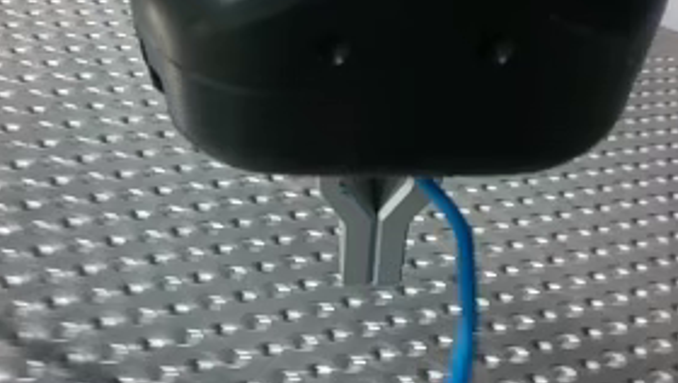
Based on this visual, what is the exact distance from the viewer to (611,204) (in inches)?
15.99

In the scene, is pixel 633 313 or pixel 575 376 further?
pixel 633 313

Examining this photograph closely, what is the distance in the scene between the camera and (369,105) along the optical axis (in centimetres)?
8.7

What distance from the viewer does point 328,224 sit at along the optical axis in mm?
345

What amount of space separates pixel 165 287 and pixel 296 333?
5.7cm

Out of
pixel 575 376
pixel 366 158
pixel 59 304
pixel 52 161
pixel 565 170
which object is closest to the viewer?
pixel 366 158

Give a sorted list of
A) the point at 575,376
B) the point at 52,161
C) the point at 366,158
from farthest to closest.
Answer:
the point at 52,161
the point at 575,376
the point at 366,158

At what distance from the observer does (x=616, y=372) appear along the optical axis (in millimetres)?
309

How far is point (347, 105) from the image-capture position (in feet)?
0.28

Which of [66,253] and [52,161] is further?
[52,161]

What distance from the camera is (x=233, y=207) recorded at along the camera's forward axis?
343 mm

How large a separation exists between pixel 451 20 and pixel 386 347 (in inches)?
8.98

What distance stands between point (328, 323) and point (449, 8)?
23.0 cm

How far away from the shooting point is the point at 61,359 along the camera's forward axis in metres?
0.26

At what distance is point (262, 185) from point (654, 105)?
30.0 centimetres

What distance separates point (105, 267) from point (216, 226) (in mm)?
55

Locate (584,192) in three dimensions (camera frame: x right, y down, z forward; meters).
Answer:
(0.135, 0.001, 0.411)

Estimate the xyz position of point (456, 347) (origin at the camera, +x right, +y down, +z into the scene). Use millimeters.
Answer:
(48, 64, 298)

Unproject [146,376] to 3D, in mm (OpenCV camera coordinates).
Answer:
(-69, 66, 259)

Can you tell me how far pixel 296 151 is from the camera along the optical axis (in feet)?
0.30

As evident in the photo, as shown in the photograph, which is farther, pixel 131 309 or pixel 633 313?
pixel 633 313

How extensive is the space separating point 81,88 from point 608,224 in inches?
11.30

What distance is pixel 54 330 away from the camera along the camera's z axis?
10.43 inches
